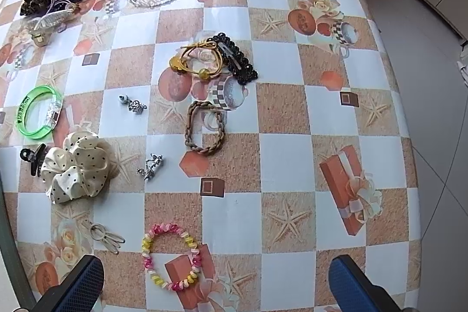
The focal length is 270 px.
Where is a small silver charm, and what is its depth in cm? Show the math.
Location: (155, 161)
Edge pixels: (142, 175), (160, 155)
Size in pixels = √((160 − 142)² + (175 − 155)²) = 27 px
Real size ≈ 3.1 cm
Distance from the camera = focal length × real size / size in pixels = 270 × 3.1 / 27 = 31.0 cm
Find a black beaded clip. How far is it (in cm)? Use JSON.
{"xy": [235, 59], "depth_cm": 30.4}
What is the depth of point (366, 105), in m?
0.294
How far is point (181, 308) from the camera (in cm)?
27.1
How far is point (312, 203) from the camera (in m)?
0.283
